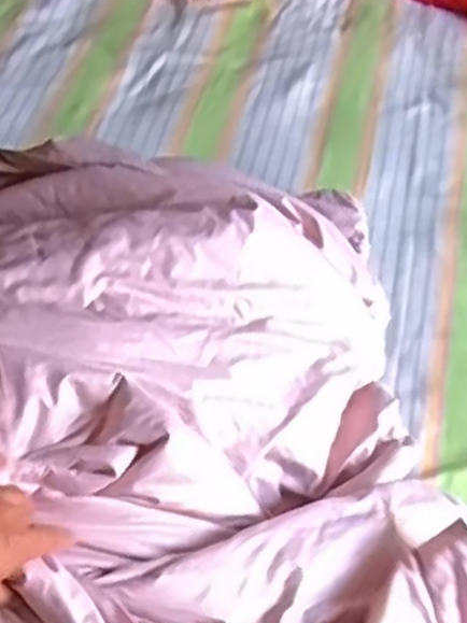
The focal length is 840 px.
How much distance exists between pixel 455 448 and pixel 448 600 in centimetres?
32.2

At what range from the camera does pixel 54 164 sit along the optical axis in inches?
36.30

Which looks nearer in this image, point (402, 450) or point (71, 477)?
point (71, 477)

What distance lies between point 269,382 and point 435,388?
0.344 m

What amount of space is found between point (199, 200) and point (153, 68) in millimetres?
670

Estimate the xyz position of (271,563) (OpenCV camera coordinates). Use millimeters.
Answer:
(31, 196, 640)

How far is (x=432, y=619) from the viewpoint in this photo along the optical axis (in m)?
0.665

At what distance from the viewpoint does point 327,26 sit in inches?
61.30

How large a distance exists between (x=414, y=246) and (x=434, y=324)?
0.145m

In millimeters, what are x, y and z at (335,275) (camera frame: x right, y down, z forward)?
(105, -33, 924)

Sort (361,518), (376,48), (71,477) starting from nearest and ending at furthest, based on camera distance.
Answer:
(71,477)
(361,518)
(376,48)

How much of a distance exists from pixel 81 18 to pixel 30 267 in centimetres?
92.6

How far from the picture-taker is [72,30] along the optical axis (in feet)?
4.997

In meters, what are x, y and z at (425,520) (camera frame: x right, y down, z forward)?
(0.177, 0.193, 0.775)

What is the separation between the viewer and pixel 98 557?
601 mm

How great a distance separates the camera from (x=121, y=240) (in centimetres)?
77.6

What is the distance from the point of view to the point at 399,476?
2.713ft

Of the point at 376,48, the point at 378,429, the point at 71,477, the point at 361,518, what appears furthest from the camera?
the point at 376,48

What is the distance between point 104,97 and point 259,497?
32.09 inches

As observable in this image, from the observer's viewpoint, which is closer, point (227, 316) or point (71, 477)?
point (71, 477)

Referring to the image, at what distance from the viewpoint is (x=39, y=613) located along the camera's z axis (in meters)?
0.534

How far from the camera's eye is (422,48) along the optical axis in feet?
4.996

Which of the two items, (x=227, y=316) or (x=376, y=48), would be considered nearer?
(x=227, y=316)
